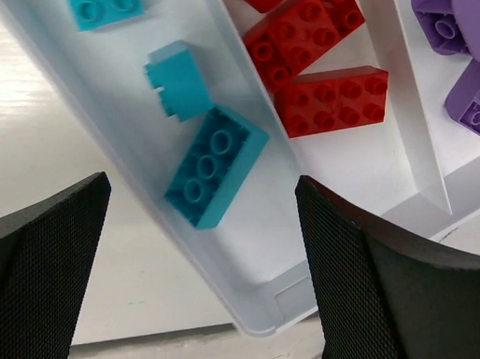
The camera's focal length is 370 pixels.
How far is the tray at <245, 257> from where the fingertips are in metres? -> 0.127 meters
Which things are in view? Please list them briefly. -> Blue, red and purple toy bricks, a white divided tray, dark gripper fingers
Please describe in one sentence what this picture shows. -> A white divided tray holds toy building bricks grouped by colour, with two dark gripper fingers visible in the foreground.
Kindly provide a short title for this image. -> Toy Bricks Sorted by Colour
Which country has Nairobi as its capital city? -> Nairobi is the capital city of Kenya.
